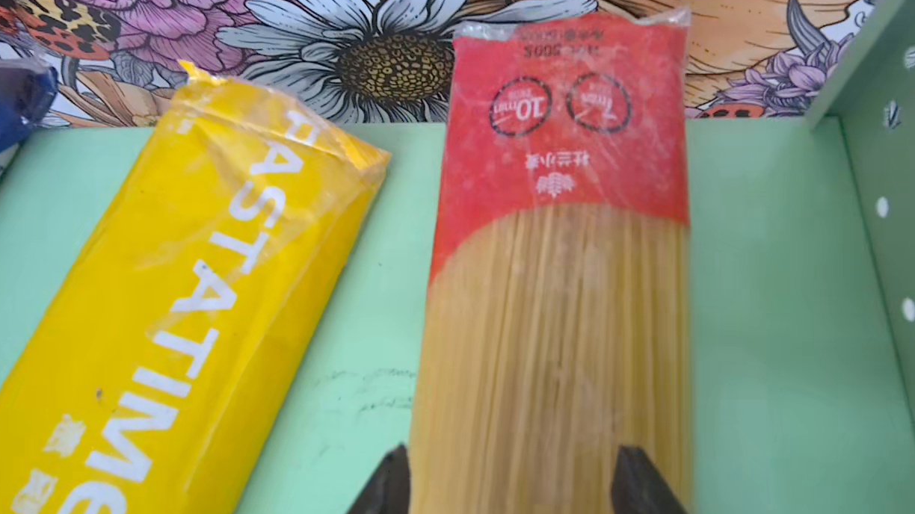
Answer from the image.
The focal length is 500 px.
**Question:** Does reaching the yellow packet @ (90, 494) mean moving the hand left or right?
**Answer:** left

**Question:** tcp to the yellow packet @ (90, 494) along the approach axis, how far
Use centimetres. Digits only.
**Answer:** 2.3

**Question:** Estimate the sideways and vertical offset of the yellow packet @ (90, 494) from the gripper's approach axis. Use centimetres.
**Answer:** left: 11.7 / down: 4.4

